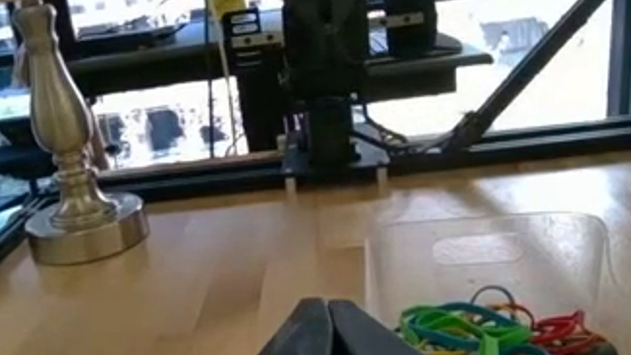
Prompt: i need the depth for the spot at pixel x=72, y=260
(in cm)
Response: Looks like 60.9 cm.

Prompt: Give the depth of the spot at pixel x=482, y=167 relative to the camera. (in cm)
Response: Estimated at 75.8 cm.

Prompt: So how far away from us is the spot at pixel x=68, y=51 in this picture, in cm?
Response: I'd say 115.3 cm.

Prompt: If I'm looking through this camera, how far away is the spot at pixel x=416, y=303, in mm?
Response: I'd estimate 472 mm.

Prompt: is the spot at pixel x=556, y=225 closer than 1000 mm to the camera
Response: Yes.

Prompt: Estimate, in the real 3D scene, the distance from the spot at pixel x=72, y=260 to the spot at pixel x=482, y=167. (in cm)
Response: Close to 47.1 cm.

